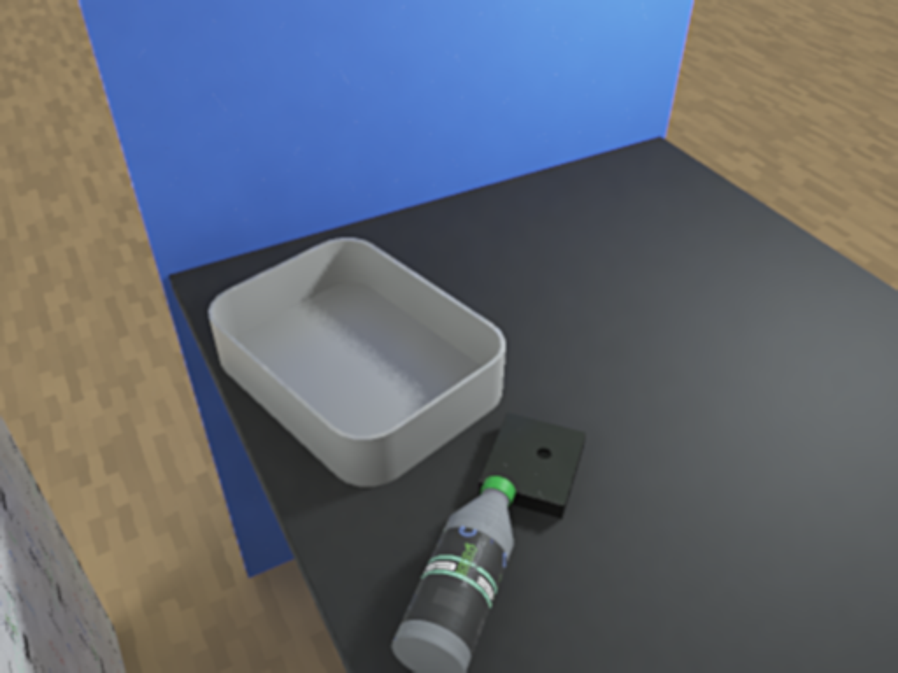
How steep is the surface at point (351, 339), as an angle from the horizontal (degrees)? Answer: 0 degrees
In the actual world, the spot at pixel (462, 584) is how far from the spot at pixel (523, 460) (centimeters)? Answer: 18.1 cm
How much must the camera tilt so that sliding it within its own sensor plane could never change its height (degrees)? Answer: 48 degrees
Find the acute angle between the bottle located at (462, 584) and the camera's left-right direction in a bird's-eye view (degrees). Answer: 69 degrees
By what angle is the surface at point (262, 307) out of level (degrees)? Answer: 90 degrees
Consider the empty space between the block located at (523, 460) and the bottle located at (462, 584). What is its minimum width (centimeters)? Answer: 0.7 cm
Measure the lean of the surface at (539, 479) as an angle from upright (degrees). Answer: 90 degrees
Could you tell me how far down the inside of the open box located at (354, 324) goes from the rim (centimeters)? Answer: 6.8 cm
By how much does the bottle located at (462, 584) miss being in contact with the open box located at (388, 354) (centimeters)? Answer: 8.2 cm
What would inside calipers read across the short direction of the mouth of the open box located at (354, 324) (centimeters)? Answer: 21.7 cm
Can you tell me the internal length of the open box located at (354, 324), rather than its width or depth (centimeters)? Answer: 29.1 cm
